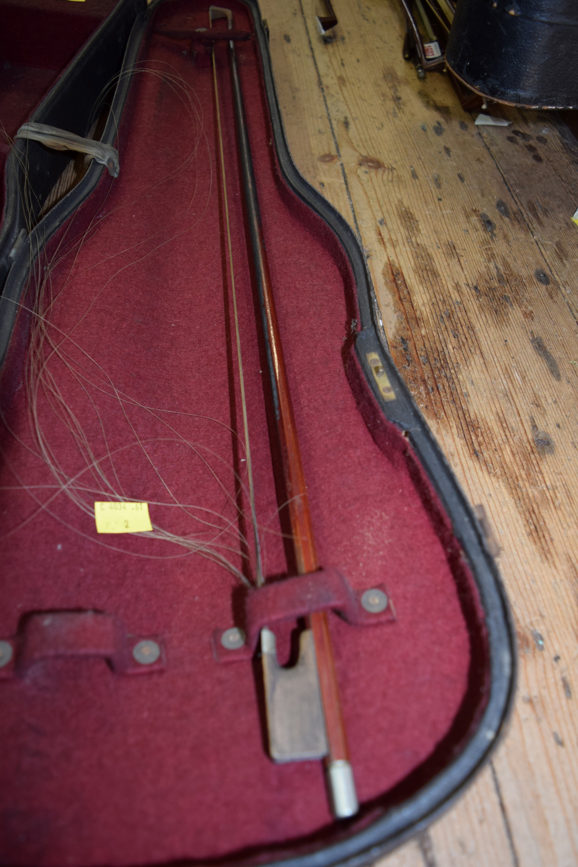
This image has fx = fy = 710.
### What is the distance between the camera and the point at <129, 219>?
A) 674 cm B) 308 cm C) 141 cm D) 65 cm
D) 65 cm

### What is the distance between the camera and the violin bow at <294, 461>?
A) 47 cm B) 295 cm C) 160 cm D) 87 cm
A) 47 cm

### What is the distance between the camera and the point at <540, 476>?
A) 56 cm B) 26 cm
A) 56 cm

### What is the distance between the camera and the point at <438, 728>?
A) 20 cm B) 11 cm C) 38 cm D) 6 cm
C) 38 cm

### What is the distance between the camera and the point at <547, 392>?
A) 61 cm B) 39 cm
A) 61 cm

### What distance separates the violin bow at <294, 461> from the point at <540, 476>?
A) 21 cm B) 36 cm C) 104 cm D) 61 cm
A) 21 cm

